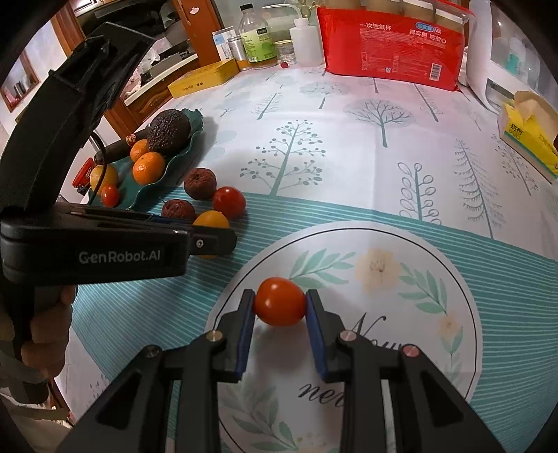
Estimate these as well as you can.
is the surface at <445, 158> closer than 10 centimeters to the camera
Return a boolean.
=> False
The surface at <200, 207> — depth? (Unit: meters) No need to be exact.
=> The depth is 0.20 meters.
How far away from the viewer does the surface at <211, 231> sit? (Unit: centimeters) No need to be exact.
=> The surface at <211, 231> sits about 13 centimeters away.
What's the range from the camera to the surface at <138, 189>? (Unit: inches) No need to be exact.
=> Somewhere near 9 inches.
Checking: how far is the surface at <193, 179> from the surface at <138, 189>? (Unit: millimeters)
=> About 124 millimeters, straight-line.
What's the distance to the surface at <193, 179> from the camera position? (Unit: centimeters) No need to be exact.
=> That's 18 centimeters.
